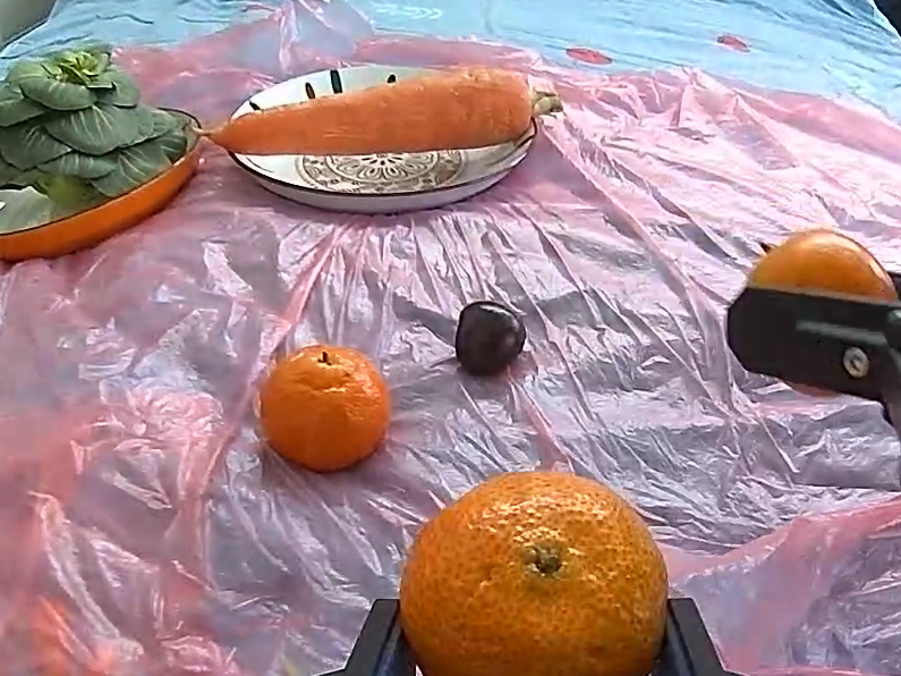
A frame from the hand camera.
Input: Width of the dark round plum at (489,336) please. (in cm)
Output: ~2.7 centimeters
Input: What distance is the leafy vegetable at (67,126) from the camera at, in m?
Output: ~0.297 meters
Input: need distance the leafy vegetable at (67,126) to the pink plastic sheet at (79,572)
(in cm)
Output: ~27.2 centimeters
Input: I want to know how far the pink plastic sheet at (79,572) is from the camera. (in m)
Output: ~0.181 meters
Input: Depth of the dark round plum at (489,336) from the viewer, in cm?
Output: ~26.8 centimeters
